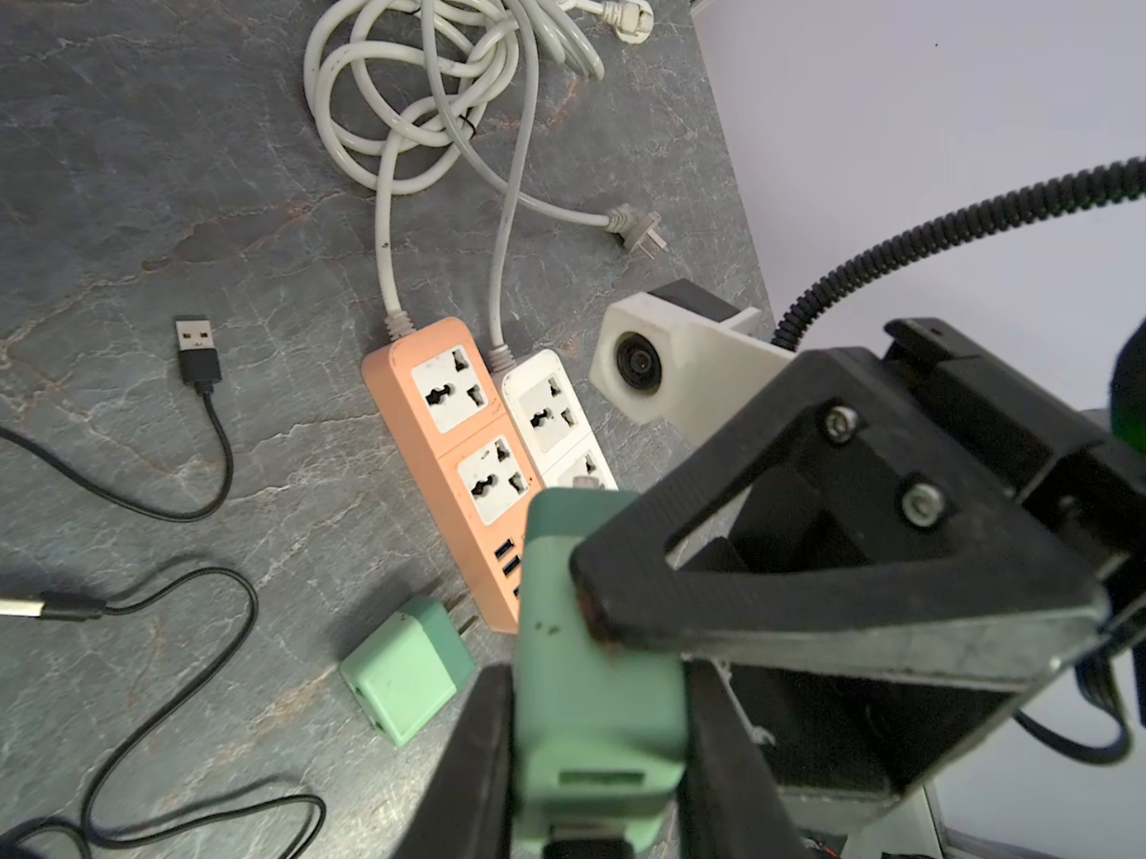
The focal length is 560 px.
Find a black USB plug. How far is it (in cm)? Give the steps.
Location: (197, 348)
Endpoints: (194, 319), (203, 394)
Size in the image = sqrt((203 - 194)^2 + (394 - 319)^2) = 76 px
Actual size: about 3.1 cm
Depth = focal length * actual size / size in the image = 560 * 3.1 / 76 = 22.8 cm
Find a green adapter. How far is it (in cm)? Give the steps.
Location: (599, 699)
Endpoints: (515, 668), (683, 670)
Size in the image = sqrt((683 - 515)^2 + (670 - 668)^2) = 168 px
Actual size: about 2.3 cm
Depth = focal length * actual size / size in the image = 560 * 2.3 / 168 = 7.7 cm
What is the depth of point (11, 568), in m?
0.189
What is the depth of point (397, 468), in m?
0.286
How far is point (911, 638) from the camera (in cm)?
7.7
